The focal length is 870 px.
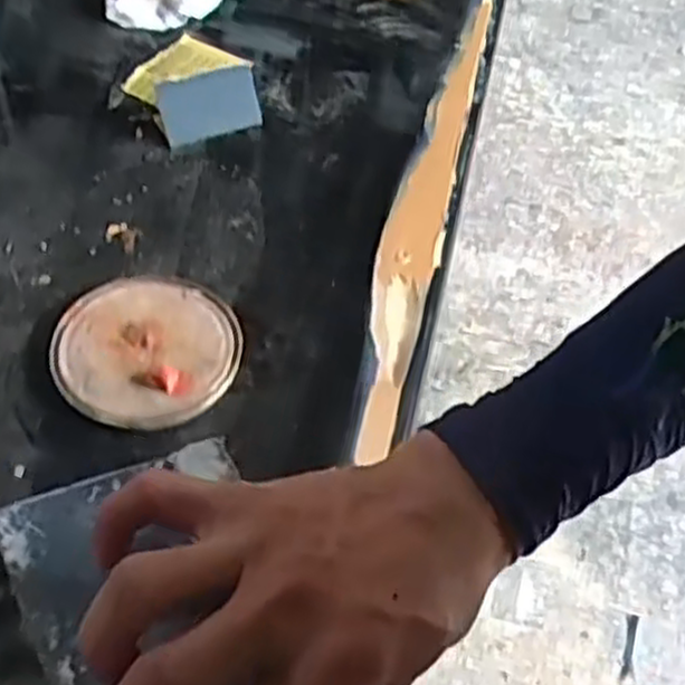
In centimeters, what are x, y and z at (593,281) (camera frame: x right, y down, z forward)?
(50.8, -12.2, 180.3)

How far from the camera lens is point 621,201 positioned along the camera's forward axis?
6.333ft

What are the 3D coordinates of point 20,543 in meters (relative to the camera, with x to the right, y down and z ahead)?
(-0.128, 0.080, 0.336)

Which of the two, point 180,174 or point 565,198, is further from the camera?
point 565,198

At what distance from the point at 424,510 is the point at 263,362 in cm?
42.3

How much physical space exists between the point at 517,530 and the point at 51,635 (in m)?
0.179

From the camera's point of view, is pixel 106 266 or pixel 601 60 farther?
pixel 601 60

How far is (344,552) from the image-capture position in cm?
28.2

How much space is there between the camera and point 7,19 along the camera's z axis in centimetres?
95.1

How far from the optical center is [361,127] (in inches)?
35.99

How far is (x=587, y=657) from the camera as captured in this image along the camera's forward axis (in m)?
1.318

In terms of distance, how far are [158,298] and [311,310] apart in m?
0.133

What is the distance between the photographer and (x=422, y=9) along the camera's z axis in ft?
3.451

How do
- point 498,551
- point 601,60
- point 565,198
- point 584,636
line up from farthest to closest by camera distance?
point 601,60 → point 565,198 → point 584,636 → point 498,551

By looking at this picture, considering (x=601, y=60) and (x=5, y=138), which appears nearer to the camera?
(x=5, y=138)

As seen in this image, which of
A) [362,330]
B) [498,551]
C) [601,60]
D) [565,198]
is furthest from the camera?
[601,60]

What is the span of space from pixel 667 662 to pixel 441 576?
1.197 meters

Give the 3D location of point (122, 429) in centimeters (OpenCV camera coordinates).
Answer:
(-17.1, 6.8, 66.5)

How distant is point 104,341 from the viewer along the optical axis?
0.707 meters

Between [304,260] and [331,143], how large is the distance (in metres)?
0.165

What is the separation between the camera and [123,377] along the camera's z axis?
693mm

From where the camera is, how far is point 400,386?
2.361ft

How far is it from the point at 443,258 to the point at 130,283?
28.7 centimetres
